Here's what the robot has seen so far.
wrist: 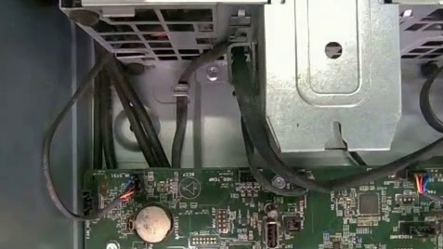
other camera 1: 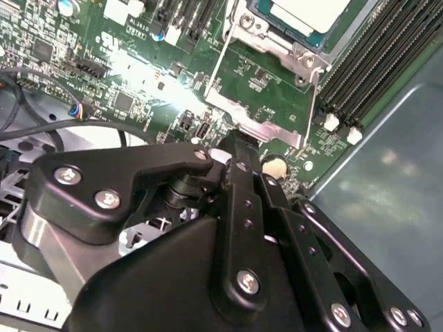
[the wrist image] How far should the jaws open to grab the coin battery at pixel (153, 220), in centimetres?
2.0 cm
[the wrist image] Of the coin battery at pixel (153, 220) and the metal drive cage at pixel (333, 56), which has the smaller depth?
the metal drive cage
